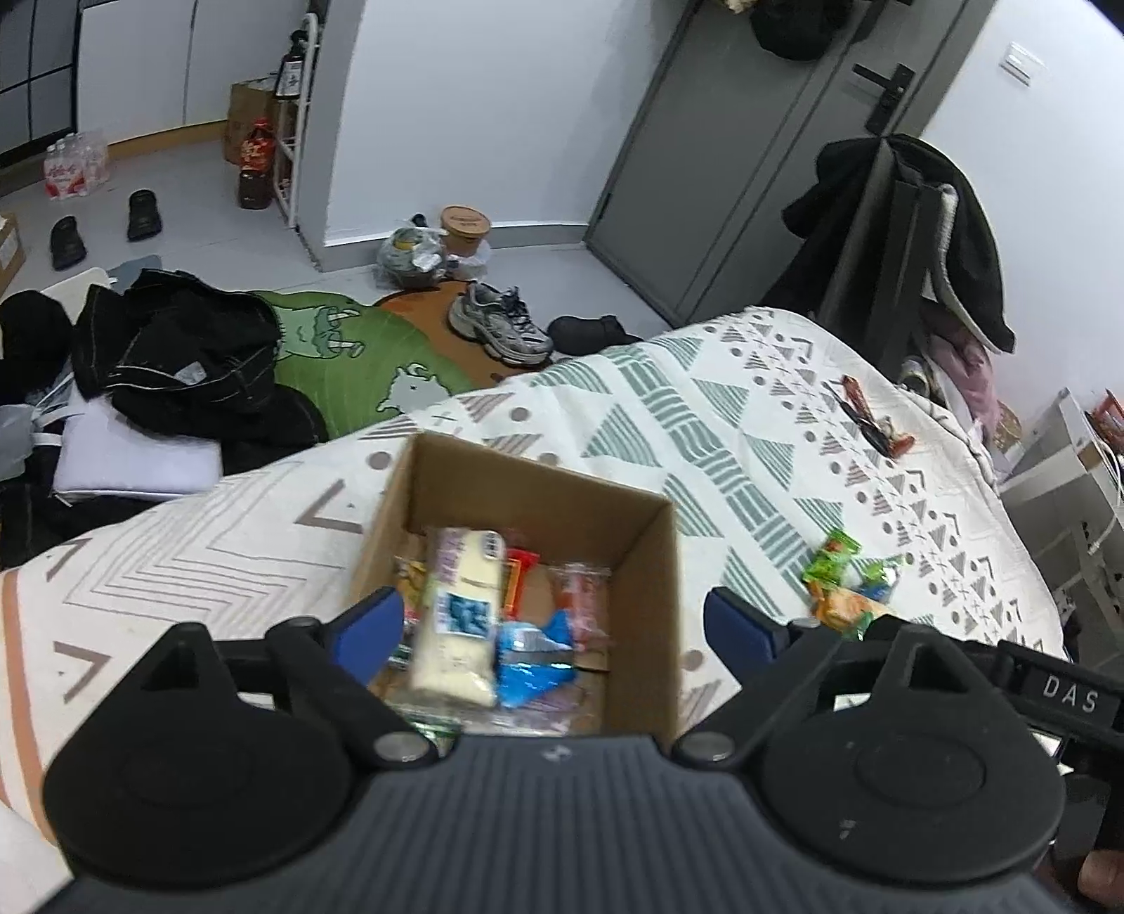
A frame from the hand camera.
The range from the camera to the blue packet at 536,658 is 26.4 centimetres.
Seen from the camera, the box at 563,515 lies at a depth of 31.0 centimetres.
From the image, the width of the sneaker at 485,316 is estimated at 14.3 centimetres.
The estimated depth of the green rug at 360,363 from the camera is 103.6 centimetres.
